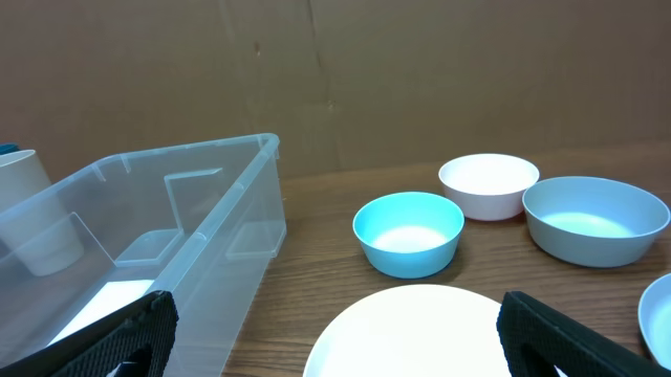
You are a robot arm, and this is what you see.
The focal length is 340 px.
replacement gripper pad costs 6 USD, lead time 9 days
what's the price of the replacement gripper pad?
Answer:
The replacement gripper pad costs 6 USD.
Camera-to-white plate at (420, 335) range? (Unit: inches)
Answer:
That's 11.2 in.
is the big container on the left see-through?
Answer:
Yes, it's a translucent plastic bin.
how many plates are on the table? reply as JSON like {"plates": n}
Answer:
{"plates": 1}
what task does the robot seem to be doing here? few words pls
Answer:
Sorting or clearing tableware, probably into the bin.
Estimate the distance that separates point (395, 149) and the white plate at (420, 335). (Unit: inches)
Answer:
I'd say 15.0 in.
